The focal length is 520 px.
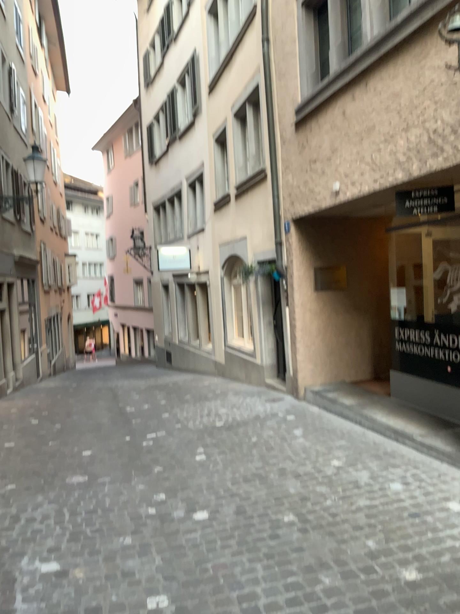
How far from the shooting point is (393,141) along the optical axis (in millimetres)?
4586

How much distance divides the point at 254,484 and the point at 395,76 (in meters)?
3.66

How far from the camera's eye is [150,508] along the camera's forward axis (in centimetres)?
381

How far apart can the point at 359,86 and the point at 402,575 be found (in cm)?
417

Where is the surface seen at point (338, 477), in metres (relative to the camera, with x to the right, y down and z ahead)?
(0.85, 1.37, 4.11)

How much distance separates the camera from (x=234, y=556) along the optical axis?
9.98 feet

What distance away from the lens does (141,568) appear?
9.72 feet

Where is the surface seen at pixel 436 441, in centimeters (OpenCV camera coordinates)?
(188, 124, 472)

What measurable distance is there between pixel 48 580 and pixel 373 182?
4.12 m

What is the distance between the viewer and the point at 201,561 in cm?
302

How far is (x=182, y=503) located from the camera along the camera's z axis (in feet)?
12.7

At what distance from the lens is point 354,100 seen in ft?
16.4

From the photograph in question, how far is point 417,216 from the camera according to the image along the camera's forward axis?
4.88m

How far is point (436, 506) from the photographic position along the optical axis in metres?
3.48

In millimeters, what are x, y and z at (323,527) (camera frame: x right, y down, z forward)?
(592, 1422, 3299)
